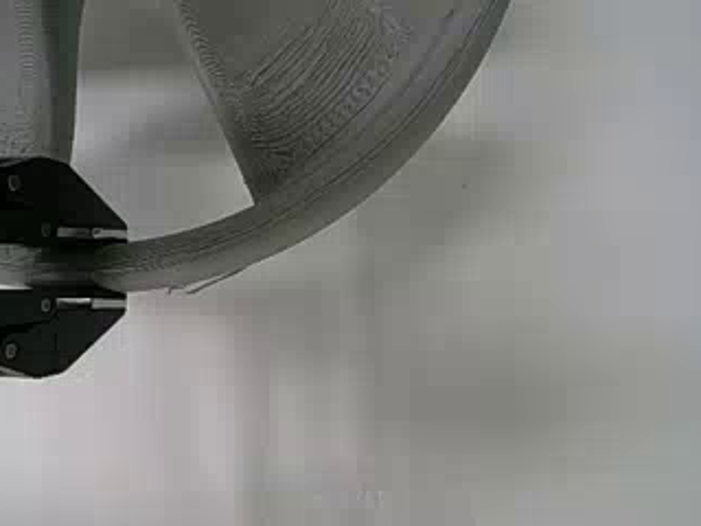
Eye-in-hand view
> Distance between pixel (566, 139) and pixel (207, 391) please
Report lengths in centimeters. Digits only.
25.4
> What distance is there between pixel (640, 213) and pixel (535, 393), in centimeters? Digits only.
12.3
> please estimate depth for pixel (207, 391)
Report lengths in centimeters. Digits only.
25.6
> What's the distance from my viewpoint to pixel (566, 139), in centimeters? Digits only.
28.8
